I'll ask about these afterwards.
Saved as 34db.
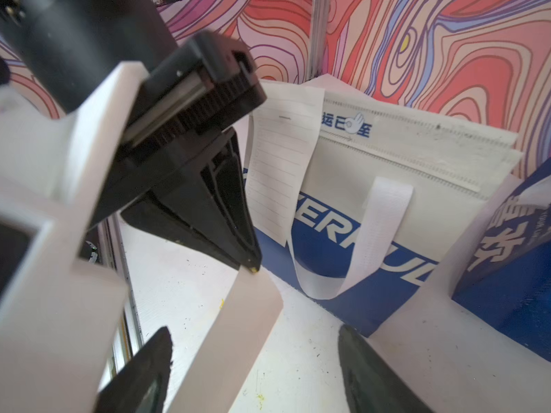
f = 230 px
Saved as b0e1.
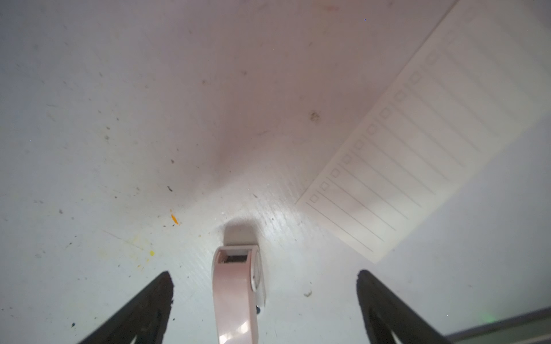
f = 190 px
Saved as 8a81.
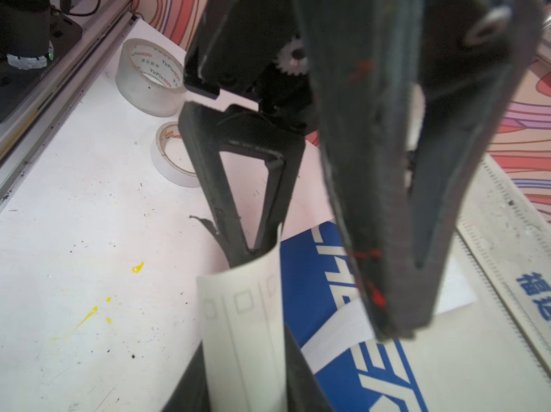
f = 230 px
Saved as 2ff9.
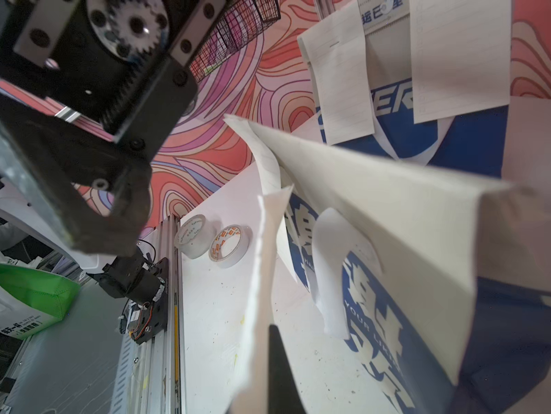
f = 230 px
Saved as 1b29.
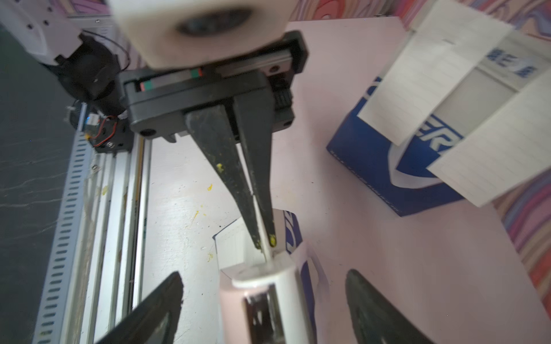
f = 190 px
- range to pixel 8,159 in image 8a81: 8 in.
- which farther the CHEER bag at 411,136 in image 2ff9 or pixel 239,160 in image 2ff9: Pixel 239,160 in image 2ff9.
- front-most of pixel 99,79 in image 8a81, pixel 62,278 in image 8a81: Pixel 62,278 in image 8a81.
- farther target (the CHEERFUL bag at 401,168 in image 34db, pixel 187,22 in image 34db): Pixel 187,22 in image 34db.
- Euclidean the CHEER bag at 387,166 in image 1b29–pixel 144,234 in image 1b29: 18 in.
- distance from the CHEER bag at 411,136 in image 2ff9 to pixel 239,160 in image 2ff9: 23 in.
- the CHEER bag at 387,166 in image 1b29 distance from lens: 13 in.
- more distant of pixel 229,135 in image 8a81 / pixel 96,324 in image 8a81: Pixel 96,324 in image 8a81.
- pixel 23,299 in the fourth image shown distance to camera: 24 in.
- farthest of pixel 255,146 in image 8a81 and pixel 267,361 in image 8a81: Pixel 255,146 in image 8a81.
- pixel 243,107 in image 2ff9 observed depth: 29 in.
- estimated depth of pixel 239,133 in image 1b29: 4 in.
